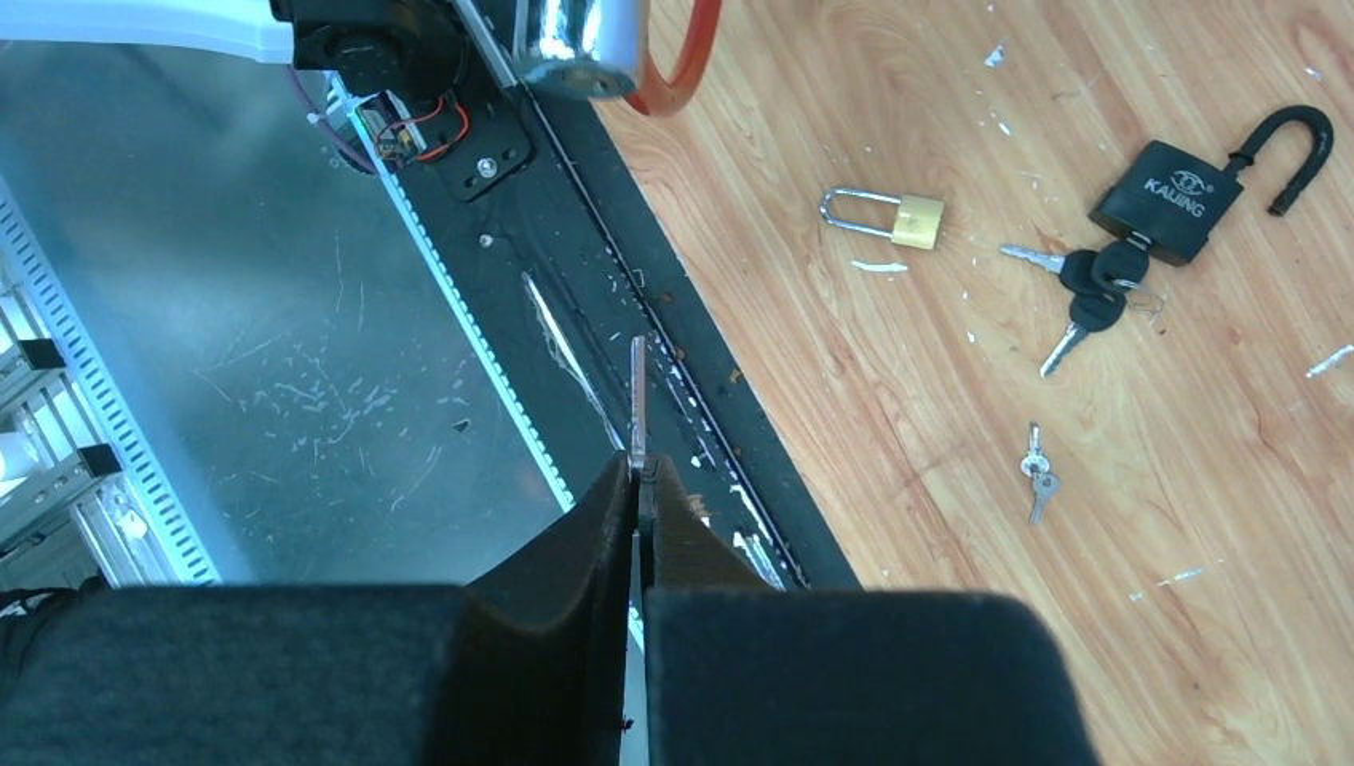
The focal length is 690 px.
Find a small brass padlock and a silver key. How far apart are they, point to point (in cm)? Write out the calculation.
Small brass padlock: at (914, 232), depth ≈ 41.5 cm
Silver key: at (1073, 335), depth ≈ 40.7 cm
Difference across the image ≈ 11.3 cm
Depth difference = 41.5 − 40.7 = 0.8 cm
Distance = √(difference across the image² + depth difference²) = √(11.3² + 0.8²) = 11.3 cm
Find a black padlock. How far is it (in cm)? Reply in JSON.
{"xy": [1172, 195], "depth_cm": 36.7}
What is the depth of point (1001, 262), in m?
0.417
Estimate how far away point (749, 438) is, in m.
0.478
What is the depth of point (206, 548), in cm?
60.6
